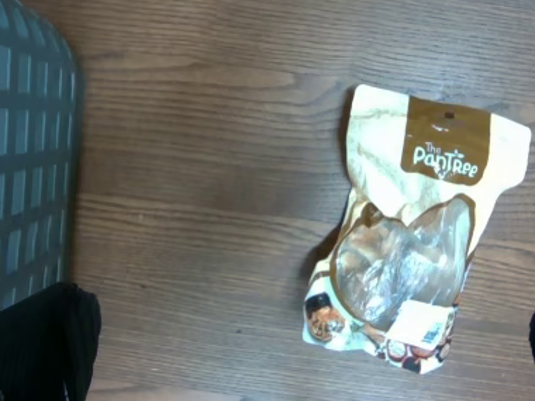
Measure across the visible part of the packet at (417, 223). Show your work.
Real size ≈ 21.3 cm
Opposite edges: (385, 359), (446, 104)
Size in pixels = √((446 - 385)² + (359 - 104)²) = 262 px
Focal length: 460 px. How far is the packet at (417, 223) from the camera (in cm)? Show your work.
Depth = focal length · real size / size in pixels = 460 · 21.3 / 262 = 37.4 cm
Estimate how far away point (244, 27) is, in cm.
39.1
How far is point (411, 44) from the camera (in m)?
0.394
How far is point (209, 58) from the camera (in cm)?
39.1
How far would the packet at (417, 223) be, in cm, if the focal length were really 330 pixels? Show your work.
Depth = focal length · real size / size in pixels = 330 · 21.3 / 262 = 26.8 cm
